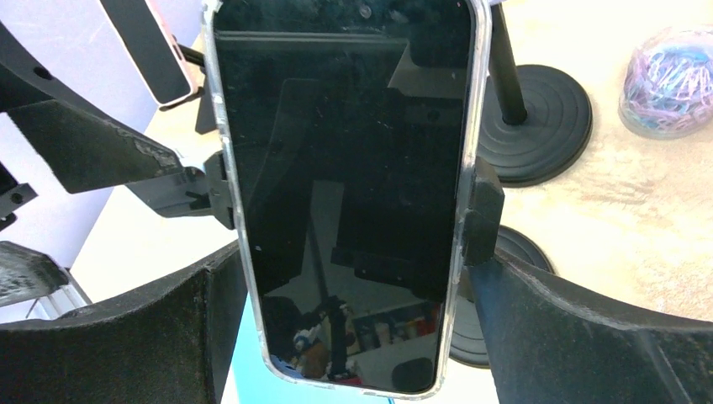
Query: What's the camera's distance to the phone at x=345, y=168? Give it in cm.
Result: 10.6 cm
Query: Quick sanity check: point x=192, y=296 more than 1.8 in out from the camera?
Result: yep
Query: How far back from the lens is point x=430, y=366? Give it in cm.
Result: 13.8 cm
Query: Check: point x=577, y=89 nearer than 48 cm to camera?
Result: yep
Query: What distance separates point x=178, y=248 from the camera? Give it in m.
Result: 0.495 m
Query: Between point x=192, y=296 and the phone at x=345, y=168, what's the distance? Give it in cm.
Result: 5.4 cm
